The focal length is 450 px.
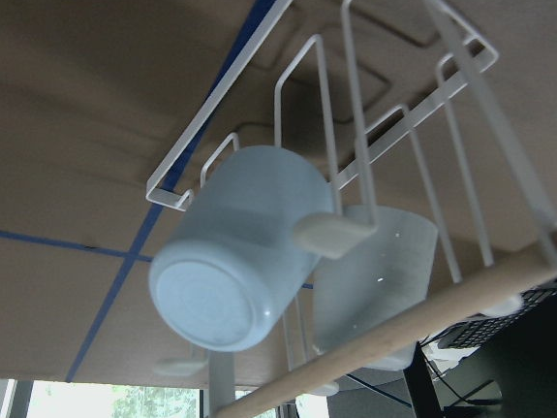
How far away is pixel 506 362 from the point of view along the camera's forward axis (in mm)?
605

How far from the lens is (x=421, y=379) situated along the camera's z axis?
69.7cm

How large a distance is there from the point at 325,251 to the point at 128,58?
0.183 m

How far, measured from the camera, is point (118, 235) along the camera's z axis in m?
0.401

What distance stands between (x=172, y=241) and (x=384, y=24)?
0.175m

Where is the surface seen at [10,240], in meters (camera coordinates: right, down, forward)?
(-0.235, 0.027, 0.391)

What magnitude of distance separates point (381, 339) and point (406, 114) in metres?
0.179

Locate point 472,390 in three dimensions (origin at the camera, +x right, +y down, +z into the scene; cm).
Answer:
(29.5, 27.7, 68.1)

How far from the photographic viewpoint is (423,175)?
0.362 metres

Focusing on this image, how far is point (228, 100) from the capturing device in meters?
0.293

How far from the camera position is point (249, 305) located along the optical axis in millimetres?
180

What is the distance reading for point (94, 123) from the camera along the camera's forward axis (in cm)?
29.8

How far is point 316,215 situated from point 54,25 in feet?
0.638

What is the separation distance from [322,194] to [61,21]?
169 mm

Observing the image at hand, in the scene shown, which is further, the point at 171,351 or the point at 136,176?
the point at 171,351

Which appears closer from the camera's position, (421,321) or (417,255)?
(421,321)

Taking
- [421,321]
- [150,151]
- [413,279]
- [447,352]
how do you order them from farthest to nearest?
1. [447,352]
2. [150,151]
3. [413,279]
4. [421,321]

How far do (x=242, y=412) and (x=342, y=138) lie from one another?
197mm

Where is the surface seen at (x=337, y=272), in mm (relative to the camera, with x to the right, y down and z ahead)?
(33, 35, 249)

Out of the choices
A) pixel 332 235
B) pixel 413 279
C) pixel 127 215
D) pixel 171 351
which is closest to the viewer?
pixel 332 235

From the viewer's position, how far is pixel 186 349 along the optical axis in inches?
25.16

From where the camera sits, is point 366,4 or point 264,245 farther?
point 366,4

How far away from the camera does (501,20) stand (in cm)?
26.5
